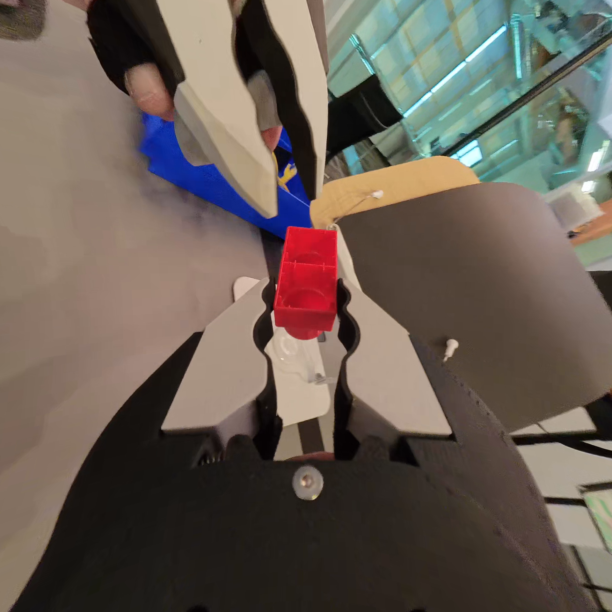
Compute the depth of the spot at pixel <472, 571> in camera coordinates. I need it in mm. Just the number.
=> 40
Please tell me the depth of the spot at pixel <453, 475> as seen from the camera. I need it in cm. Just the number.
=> 5.4
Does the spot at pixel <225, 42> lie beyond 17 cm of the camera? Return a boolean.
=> False
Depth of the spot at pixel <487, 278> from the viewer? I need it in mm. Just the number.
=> 310
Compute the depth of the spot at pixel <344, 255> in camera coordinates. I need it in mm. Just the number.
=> 282
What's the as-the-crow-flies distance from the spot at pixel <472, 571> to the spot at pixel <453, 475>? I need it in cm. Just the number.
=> 1.6
